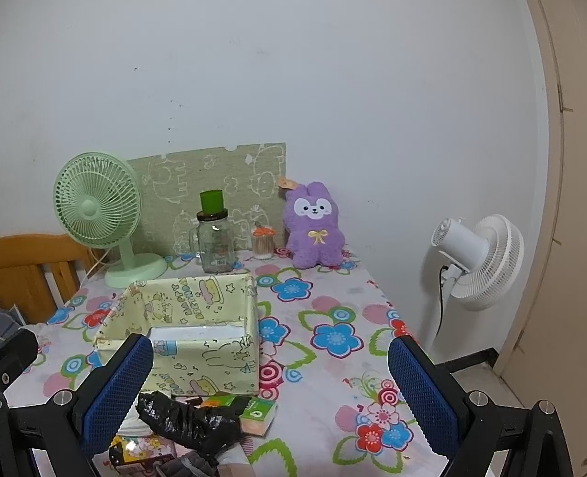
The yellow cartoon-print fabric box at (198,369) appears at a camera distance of 28.7 centimetres.
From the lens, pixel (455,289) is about 71.9 centimetres away.
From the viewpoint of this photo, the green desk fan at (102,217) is 48.4 centimetres away.
